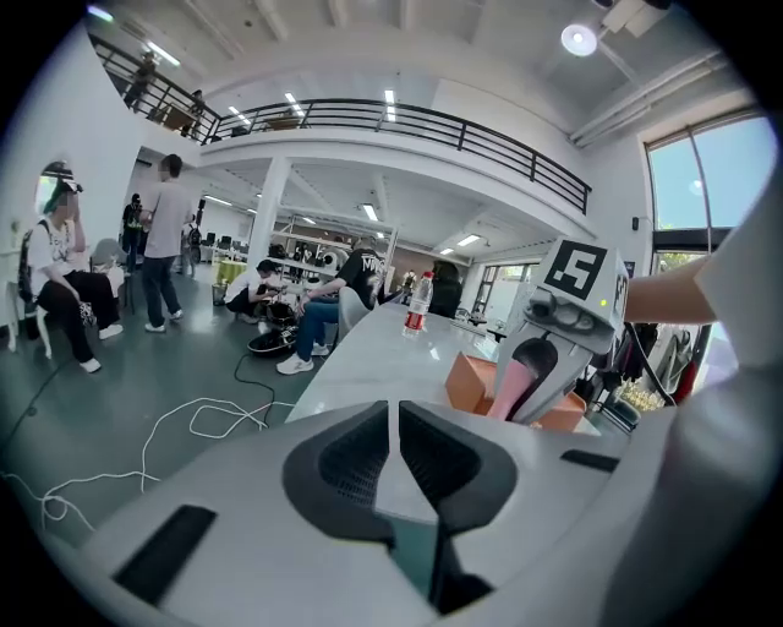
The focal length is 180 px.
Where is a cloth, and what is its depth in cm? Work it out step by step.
Location: (362, 271)
Endpoints: (349, 258), (379, 288)
Span in the image = sqrt((379 - 349)^2 + (288 - 258)^2) = 42 px
True span: about 33.8 cm
Depth = focal length * true span / span in the image = 180 * 33.8 / 42 = 144.9 cm
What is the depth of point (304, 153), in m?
2.131
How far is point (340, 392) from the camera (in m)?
0.270
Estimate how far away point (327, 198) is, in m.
4.525
